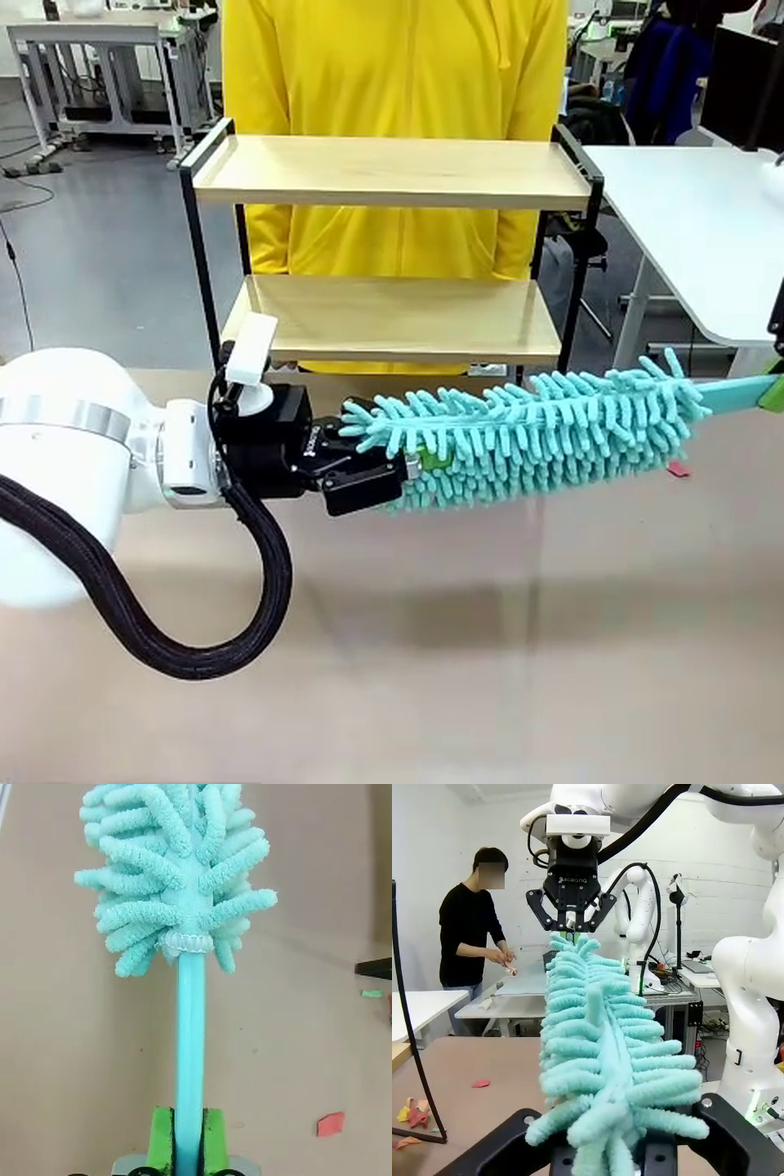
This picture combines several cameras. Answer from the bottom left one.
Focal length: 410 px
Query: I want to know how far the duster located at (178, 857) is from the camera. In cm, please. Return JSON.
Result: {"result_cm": 13}
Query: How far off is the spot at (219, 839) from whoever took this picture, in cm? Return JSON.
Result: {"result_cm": 13}
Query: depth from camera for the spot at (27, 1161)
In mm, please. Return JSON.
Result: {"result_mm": 381}
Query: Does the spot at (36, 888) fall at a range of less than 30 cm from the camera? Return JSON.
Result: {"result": false}
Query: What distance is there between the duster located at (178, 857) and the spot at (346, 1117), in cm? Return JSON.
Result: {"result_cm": 35}
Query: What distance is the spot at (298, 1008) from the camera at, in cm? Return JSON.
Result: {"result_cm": 39}
